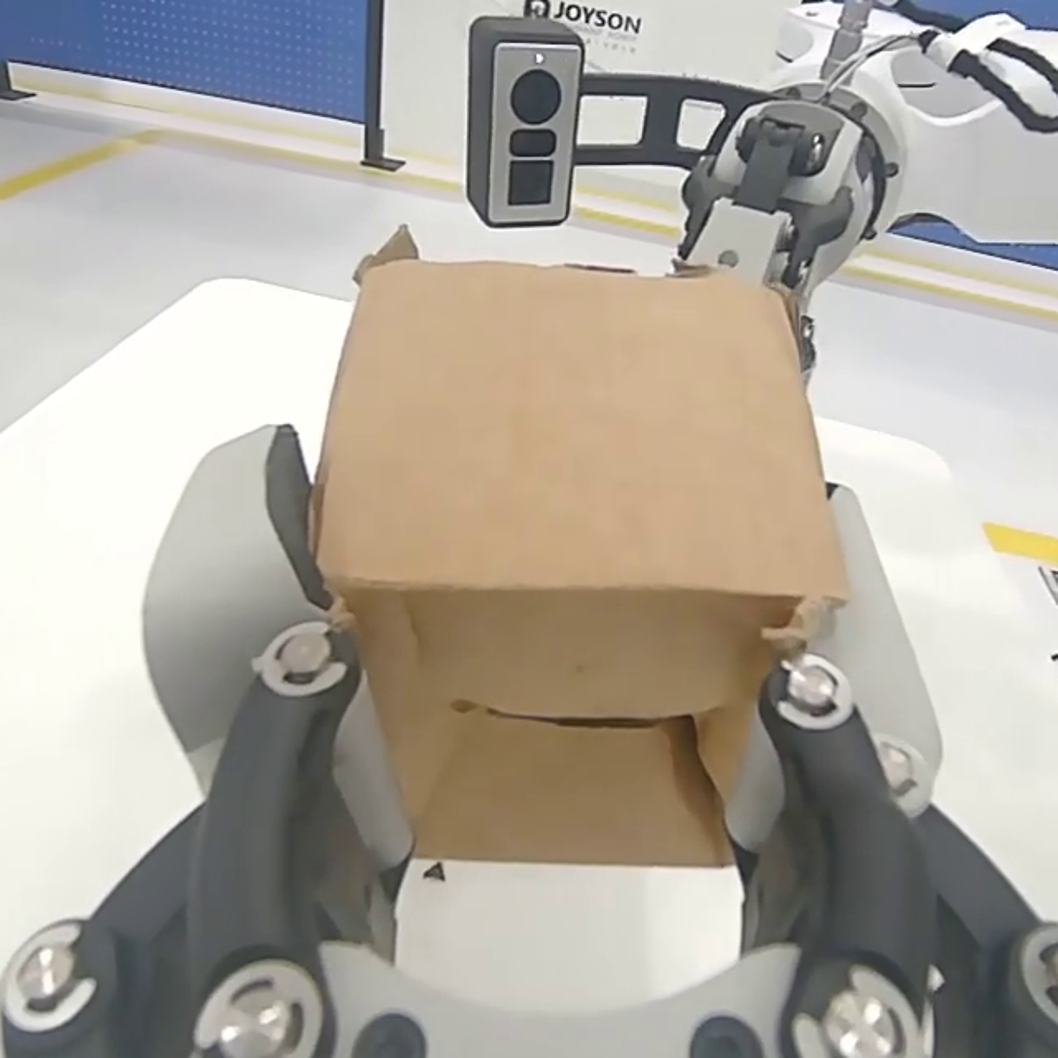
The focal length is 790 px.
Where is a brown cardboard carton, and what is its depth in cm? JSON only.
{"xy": [575, 530], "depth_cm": 9.7}
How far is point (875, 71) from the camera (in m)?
0.301
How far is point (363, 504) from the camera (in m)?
0.096
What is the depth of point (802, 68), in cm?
31.1
